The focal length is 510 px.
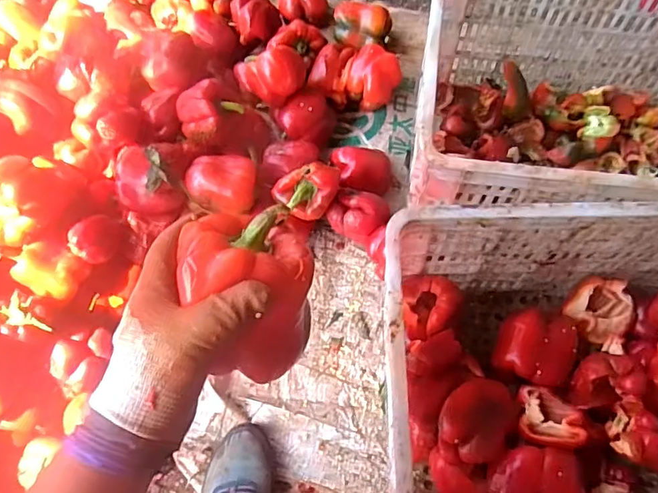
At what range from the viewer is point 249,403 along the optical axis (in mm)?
767

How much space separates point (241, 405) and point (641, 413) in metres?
0.538

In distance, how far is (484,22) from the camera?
79.7 centimetres

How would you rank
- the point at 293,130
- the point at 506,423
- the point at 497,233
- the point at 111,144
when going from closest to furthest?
1. the point at 497,233
2. the point at 506,423
3. the point at 111,144
4. the point at 293,130

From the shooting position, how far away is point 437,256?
65.8 centimetres

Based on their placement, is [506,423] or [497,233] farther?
[506,423]

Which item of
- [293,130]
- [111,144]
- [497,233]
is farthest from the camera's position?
[293,130]

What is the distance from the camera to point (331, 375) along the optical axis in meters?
0.778

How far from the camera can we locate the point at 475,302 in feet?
2.601

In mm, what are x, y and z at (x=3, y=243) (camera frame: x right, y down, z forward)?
(-426, -4, 687)

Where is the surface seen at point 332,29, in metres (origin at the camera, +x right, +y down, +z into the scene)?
(0.007, -0.419, 0.986)

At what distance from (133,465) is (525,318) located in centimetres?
57.7

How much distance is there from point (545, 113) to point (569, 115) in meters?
0.044

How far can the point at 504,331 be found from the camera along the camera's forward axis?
2.396 feet

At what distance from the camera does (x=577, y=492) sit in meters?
0.601

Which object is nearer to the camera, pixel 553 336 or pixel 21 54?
pixel 553 336

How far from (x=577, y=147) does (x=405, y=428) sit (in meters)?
0.592

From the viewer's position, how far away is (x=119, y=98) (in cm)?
78.5

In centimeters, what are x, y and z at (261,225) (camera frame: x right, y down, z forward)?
(-4.6, -1.4, 35.2)

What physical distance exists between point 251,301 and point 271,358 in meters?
0.053

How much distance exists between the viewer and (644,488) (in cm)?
69.3

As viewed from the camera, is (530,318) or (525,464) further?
(530,318)

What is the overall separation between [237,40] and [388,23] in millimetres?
286
